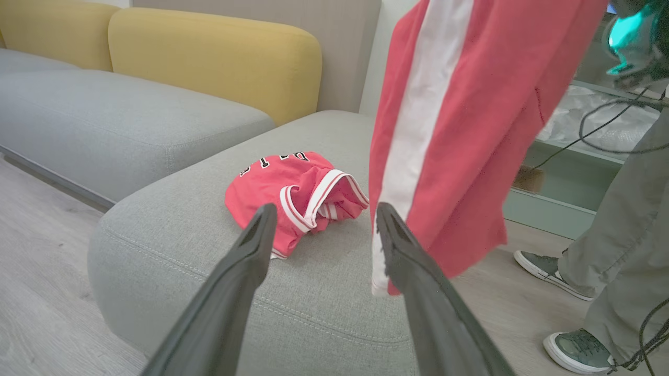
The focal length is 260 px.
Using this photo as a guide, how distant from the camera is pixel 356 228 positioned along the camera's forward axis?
0.43 m

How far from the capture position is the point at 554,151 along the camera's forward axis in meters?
1.13

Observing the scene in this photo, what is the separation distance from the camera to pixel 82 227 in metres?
0.79

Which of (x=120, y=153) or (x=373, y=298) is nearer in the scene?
(x=373, y=298)

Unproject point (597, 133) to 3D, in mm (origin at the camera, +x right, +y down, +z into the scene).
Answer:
(1097, -189, 1003)

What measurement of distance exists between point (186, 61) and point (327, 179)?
4.045 ft

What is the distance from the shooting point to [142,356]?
0.51 meters

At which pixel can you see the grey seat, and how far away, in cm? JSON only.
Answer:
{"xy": [293, 308], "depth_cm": 31.7}

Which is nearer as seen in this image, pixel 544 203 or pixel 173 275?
pixel 173 275

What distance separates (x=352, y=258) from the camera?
1.234 feet

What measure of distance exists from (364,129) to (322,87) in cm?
42.3

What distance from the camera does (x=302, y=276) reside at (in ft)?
1.12

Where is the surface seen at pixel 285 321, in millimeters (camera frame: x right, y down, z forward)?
(-58, 175, 312)

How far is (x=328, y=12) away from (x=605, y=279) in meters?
1.39

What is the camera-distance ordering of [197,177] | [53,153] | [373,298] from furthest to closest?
1. [53,153]
2. [197,177]
3. [373,298]

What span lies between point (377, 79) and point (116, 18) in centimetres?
143.4

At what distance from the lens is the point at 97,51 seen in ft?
4.49

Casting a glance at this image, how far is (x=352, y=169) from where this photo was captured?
623 mm
